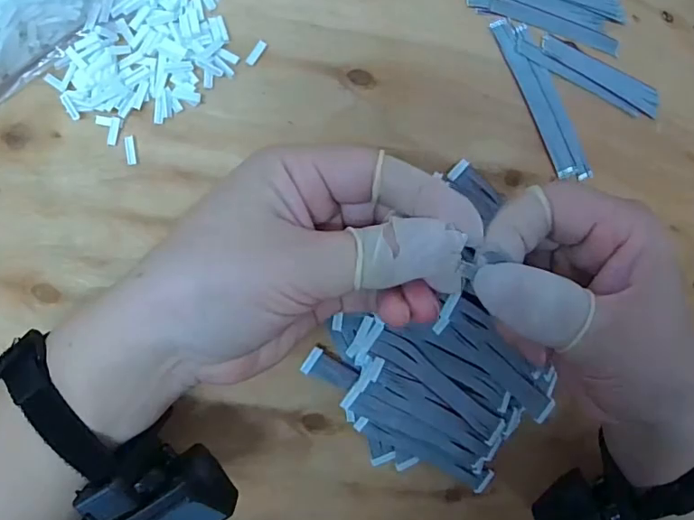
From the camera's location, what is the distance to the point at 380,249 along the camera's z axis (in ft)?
0.58

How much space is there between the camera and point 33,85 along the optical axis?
0.23 m

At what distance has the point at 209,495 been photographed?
191mm

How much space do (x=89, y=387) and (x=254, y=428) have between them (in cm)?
10.0

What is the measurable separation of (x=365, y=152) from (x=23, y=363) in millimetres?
146

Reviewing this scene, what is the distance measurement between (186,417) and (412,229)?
0.15 meters

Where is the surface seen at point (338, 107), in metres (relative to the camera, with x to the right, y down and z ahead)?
(-0.002, -0.072, 0.259)

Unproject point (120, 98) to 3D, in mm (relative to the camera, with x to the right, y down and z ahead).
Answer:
(-103, -76, 235)

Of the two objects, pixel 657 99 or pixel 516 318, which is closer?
pixel 516 318

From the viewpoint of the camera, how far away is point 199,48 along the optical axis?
240mm

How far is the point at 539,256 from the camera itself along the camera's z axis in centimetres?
21.0

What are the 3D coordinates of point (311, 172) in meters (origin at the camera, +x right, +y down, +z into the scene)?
(-0.012, -0.030, 0.188)

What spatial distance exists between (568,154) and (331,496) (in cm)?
21.3

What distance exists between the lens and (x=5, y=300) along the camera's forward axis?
9.31 inches

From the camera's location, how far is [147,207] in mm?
246

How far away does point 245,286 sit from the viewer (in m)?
0.17

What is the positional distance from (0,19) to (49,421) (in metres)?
0.18

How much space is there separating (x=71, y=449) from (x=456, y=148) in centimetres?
21.9

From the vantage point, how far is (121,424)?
19.3cm
